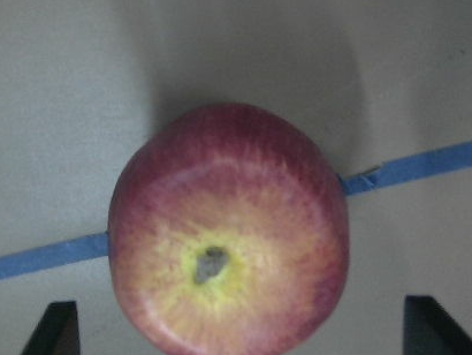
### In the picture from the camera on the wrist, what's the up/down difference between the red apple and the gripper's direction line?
Up 2.9 cm.

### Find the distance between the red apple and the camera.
14.3 cm.

